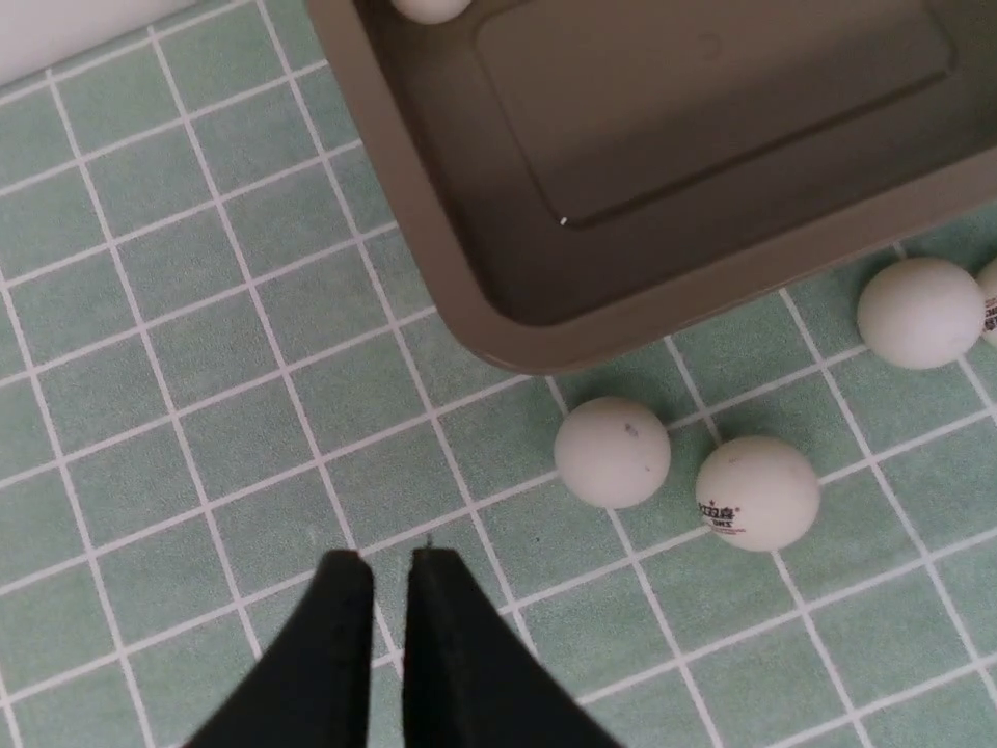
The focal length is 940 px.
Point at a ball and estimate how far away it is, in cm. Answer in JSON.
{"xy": [610, 448], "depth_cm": 32.4}
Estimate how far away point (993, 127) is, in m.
0.37
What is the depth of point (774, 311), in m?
0.36
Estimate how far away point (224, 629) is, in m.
0.36
